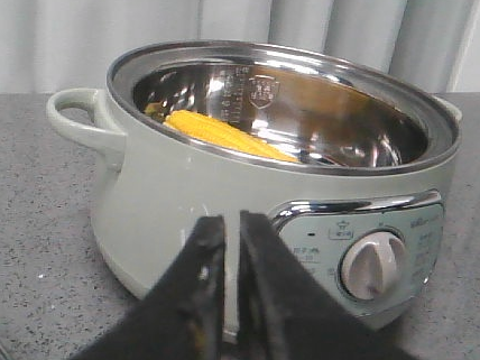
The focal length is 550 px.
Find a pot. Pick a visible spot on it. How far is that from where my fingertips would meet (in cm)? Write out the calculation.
Where the fingertips would meet: at (229, 280), depth ≈ 11.6 cm
Pot: at (357, 208), depth ≈ 29.0 cm
Ahead = object depth − fingertip depth = 29.0 − 11.6 = 17.4 cm
Right of the fingertips ≈ 6.6 cm
Down from the fingertips ≈ 1.1 cm
Straight-line distance = √(ahead² + right² + down²) = √(17.4² + 6.6² + 1.1²) = 18.6 cm
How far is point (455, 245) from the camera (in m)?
0.51
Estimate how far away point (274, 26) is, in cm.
76.5
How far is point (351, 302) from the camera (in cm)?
30.2
